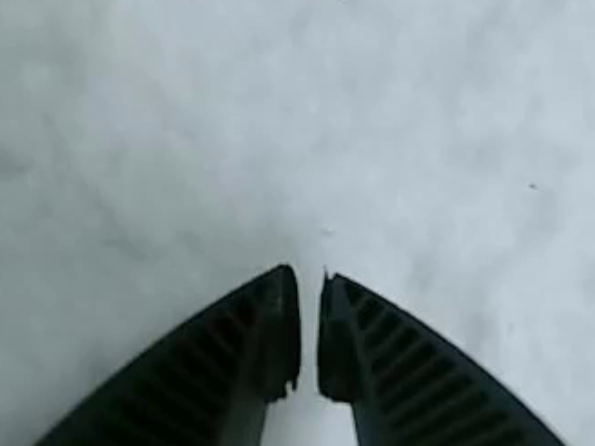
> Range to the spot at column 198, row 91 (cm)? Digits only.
15
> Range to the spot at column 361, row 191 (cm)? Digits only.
15
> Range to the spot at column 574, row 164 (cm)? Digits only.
15
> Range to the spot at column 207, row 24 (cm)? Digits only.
15
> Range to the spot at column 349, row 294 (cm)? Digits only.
13
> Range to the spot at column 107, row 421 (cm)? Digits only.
10
